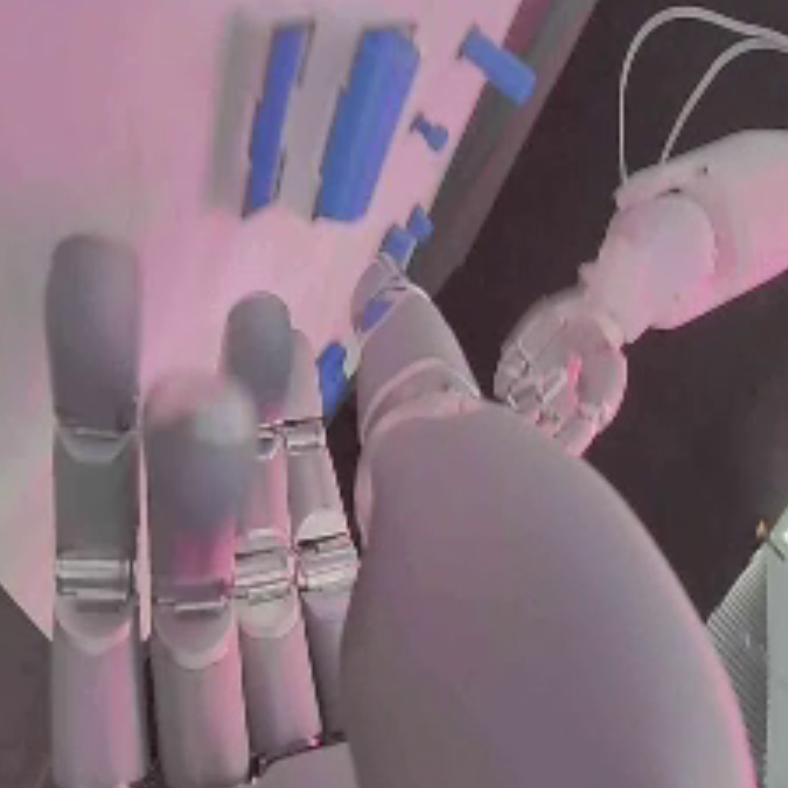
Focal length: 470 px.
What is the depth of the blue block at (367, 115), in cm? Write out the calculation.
Real size ≈ 6.1 cm
Opposite edges: (334, 217), (397, 28)
Apparent size = √((397 − 334)² + (217 − 28)²) = 199 px
Distance = focal length × real size / apparent size = 470 × 6.1 / 199 = 14.4 cm
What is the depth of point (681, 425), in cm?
100.4
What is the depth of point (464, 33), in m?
0.226
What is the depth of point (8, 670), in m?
0.160
